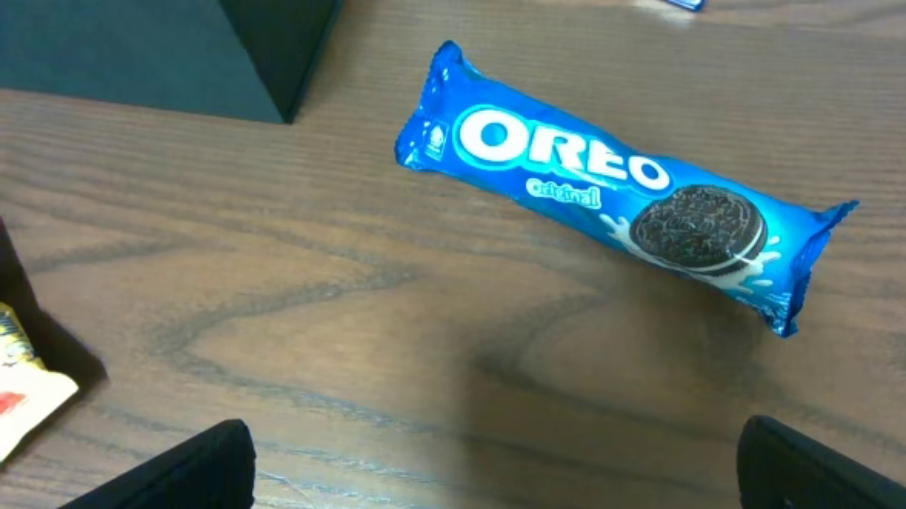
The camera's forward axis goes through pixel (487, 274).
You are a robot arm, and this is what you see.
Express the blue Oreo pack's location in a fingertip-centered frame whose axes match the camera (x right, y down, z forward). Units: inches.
(2.7, -2.3, 3.7)
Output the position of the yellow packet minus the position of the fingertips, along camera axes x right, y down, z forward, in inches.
(-6.7, 0.3, 3.6)
